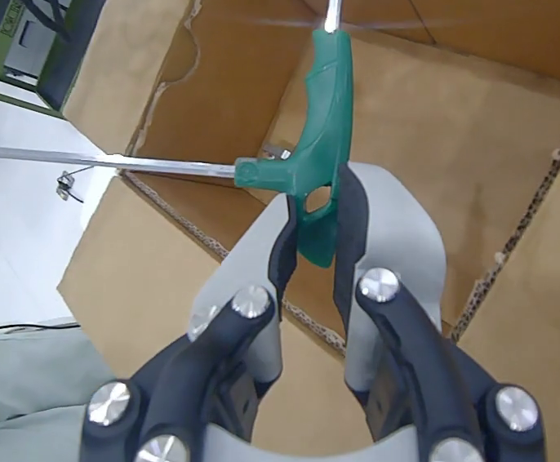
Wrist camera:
Guess how far point (480, 117) is from the lens. Report lengths in m. Format: JSON
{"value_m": 0.312}
Guess how far point (181, 330) is from the lens. Report lengths in m. Format: JSON
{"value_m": 0.287}
Guess how far point (337, 154) is from the lens. Report lengths in m. Format: JSON
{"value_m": 0.123}
Guess how far point (448, 126) is from the lens. Report lengths in m. Format: JSON
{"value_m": 0.329}
